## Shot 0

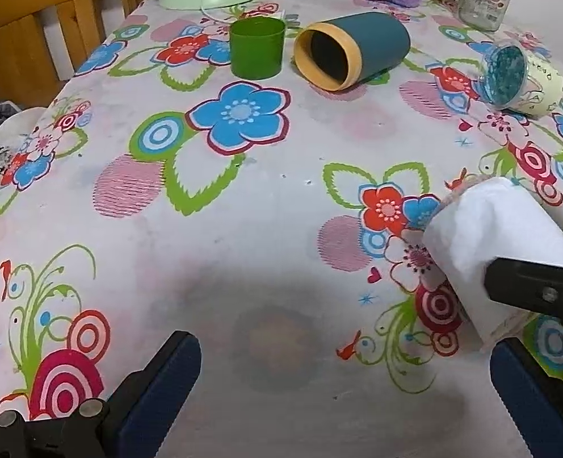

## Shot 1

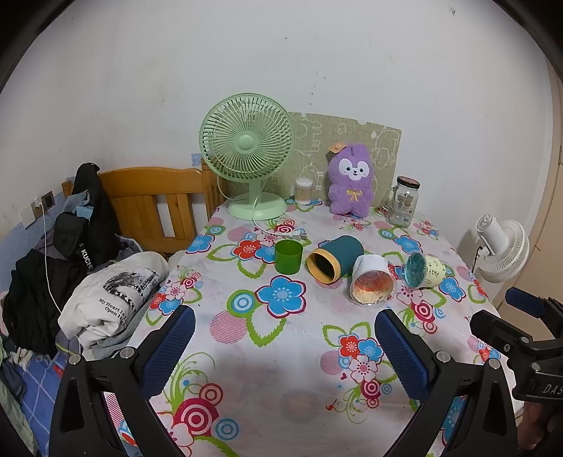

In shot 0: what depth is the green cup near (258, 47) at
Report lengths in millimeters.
About 277 mm.
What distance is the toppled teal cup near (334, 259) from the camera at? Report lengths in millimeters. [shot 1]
About 358 mm.
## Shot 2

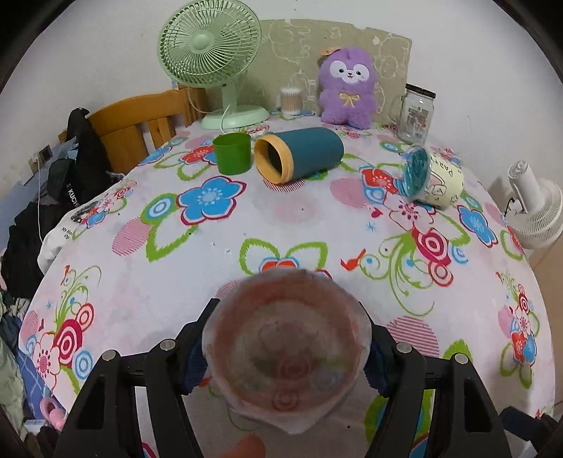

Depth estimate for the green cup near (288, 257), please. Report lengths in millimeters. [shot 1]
About 380 mm.
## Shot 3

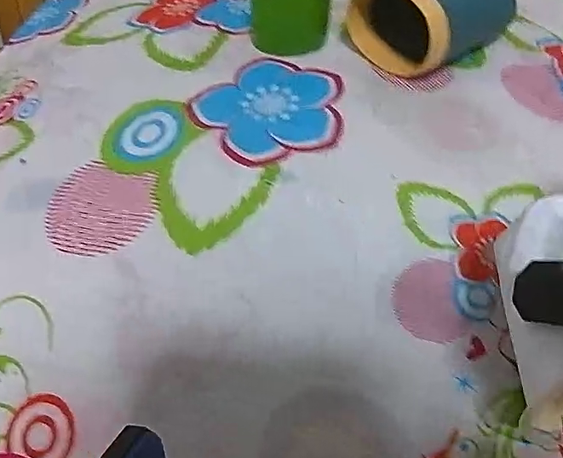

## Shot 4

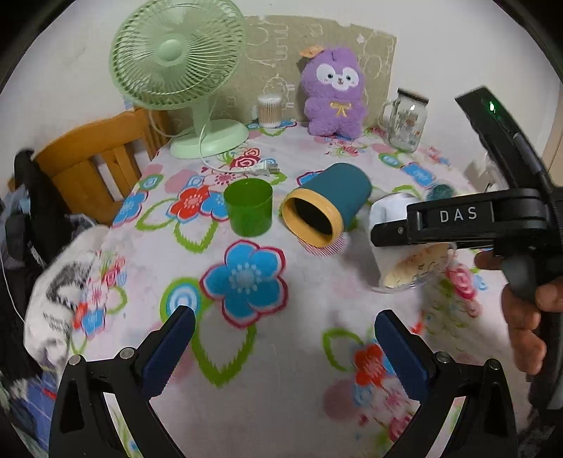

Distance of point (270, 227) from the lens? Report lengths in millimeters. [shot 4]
About 250 mm.
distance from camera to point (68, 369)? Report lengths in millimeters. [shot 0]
About 157 mm.
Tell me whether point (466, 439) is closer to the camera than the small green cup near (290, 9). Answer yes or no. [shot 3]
Yes.
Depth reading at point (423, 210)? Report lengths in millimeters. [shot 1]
About 695 mm.
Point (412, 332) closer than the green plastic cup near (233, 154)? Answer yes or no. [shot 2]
Yes.
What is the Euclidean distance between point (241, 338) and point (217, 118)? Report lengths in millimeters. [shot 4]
About 509 mm.
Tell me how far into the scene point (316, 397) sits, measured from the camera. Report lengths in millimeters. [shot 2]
About 63 mm.
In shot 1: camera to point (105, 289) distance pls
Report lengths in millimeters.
About 395 mm.
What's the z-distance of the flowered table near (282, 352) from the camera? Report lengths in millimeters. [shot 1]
About 269 mm.
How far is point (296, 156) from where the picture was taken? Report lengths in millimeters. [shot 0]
About 244 mm.
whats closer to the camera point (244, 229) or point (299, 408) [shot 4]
Point (299, 408).
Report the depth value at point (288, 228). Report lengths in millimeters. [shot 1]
About 551 mm.
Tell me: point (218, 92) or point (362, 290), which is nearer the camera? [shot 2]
Point (362, 290).
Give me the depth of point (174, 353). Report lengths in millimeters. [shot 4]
About 82 mm.
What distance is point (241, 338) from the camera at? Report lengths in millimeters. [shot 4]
About 170 mm.
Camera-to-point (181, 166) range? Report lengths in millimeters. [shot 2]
About 308 mm.
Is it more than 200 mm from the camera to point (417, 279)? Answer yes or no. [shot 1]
Yes.
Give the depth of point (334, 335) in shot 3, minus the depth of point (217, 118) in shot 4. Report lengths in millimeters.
-265 mm.
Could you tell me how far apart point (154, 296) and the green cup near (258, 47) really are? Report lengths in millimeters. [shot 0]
About 220 mm.
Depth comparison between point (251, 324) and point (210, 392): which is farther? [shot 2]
Point (210, 392).
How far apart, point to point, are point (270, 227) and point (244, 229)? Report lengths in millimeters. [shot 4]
About 32 mm.
